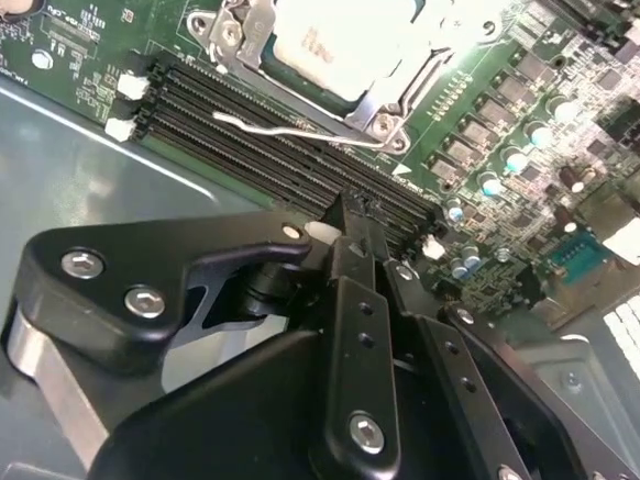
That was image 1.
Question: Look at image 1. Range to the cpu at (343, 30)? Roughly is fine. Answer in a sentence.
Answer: Measured from the camera, the cpu at (343, 30) is 16 cm away.

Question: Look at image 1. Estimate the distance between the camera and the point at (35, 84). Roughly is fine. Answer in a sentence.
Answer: The point at (35, 84) is at a depth of 19 cm.

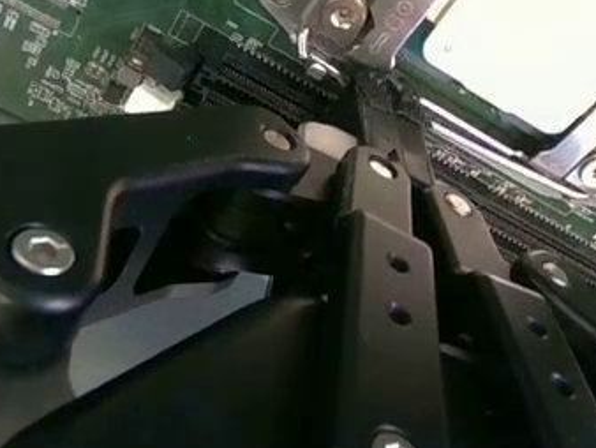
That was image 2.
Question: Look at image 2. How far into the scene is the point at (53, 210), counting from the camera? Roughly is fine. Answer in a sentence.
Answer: In camera coordinates, the point at (53, 210) has a depth of 8 cm.

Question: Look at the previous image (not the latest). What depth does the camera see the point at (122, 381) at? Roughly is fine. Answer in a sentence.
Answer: The distance between the lens and the point at (122, 381) is 7 cm.

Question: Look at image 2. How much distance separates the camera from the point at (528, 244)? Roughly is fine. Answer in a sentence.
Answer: The depth at the point at (528, 244) is 18 cm.

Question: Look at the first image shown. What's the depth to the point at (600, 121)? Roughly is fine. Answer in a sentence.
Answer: The point at (600, 121) appears at a camera distance of 18 cm.

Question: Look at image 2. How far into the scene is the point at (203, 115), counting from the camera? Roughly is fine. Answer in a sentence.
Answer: The photo places the point at (203, 115) at a depth of 11 cm.

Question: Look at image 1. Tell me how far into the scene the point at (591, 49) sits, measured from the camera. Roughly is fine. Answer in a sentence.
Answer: The point at (591, 49) sits 16 cm from the camera.

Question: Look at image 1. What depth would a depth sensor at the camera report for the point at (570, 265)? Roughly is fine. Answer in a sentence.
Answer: The camera is separated from the point at (570, 265) by 22 cm.

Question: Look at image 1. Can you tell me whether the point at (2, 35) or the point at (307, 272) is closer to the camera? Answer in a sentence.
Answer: From the camera's viewpoint, the closer of the point at (2, 35) and the point at (307, 272) is the point at (307, 272).

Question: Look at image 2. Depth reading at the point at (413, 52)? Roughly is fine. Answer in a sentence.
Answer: Seen from the camera, the point at (413, 52) lies at a depth of 14 cm.

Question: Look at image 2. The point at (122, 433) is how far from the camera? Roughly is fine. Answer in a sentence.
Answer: The camera sees the point at (122, 433) at a depth of 6 cm.

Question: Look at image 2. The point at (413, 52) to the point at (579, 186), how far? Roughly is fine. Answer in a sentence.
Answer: A straight line from the point at (413, 52) to the point at (579, 186) would be 5 cm long.

